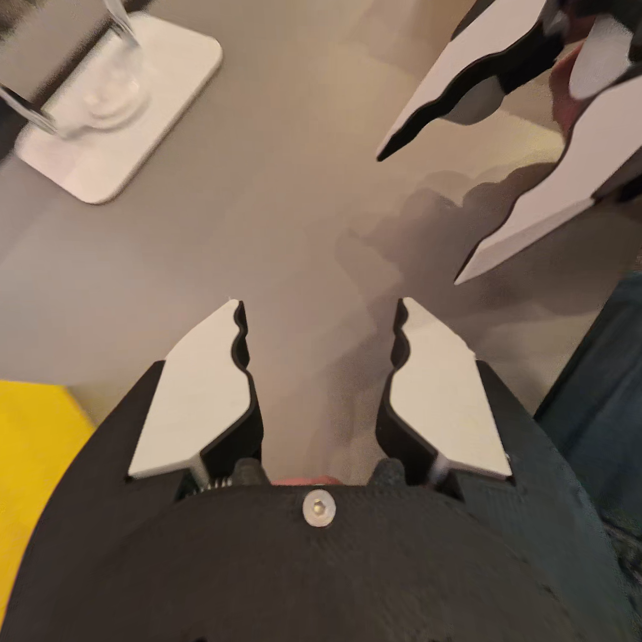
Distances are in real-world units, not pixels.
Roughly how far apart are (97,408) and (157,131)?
0.907 ft

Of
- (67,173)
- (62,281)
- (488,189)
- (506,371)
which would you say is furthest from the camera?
(67,173)

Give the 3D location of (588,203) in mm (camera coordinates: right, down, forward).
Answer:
(112, -49, 113)

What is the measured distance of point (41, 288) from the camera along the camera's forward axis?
0.866ft

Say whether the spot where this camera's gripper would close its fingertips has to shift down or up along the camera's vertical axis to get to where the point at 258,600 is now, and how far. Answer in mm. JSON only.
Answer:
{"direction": "down", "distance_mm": 51}

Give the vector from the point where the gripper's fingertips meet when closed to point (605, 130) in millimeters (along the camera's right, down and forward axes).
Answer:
(112, -65, -36)

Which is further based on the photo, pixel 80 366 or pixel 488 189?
pixel 80 366

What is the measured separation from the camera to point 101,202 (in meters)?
0.27

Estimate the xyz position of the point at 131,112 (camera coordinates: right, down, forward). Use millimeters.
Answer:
(-201, -222, 286)

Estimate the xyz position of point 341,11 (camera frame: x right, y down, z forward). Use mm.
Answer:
(21, -320, 279)

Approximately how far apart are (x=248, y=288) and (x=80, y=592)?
0.20m

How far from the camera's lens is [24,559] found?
0.151 ft

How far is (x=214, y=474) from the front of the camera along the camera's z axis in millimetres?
66

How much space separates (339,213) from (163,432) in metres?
0.21

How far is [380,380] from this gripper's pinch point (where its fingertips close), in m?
0.08

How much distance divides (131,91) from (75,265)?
7.80 inches

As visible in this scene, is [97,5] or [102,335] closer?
[102,335]

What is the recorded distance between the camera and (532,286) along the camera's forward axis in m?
0.19

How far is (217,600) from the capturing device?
0.04 meters

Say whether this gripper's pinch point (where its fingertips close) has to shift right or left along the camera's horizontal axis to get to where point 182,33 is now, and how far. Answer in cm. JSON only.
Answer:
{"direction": "left", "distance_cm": 15.9}

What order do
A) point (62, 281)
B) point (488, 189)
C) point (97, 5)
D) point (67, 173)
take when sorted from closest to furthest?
point (488, 189) → point (62, 281) → point (67, 173) → point (97, 5)

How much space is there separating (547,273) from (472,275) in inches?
3.24

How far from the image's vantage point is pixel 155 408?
2.83 inches

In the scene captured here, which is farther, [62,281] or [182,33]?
[182,33]

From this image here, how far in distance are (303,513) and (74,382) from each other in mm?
282

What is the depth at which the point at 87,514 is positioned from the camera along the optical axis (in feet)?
0.17

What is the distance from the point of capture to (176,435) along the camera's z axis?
65mm
